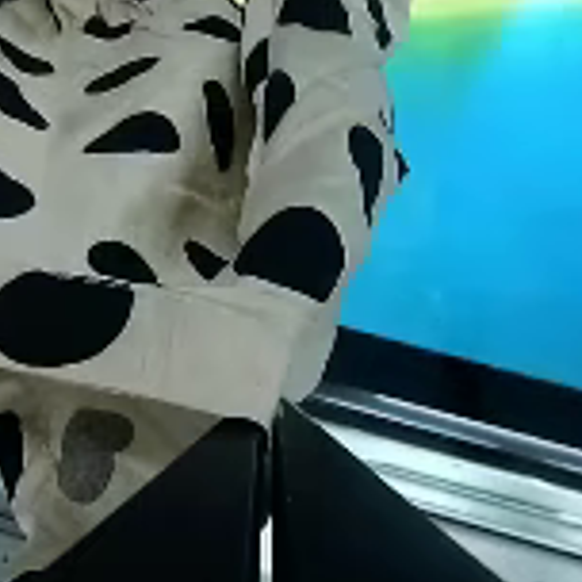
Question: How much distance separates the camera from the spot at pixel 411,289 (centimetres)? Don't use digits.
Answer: Fifty-two centimetres.

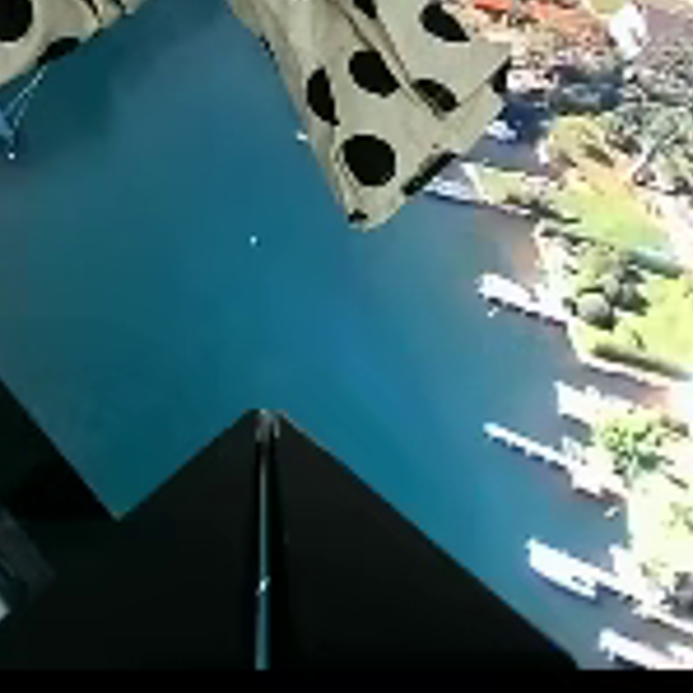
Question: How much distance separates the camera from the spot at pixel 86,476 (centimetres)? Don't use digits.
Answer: Forty-six centimetres.

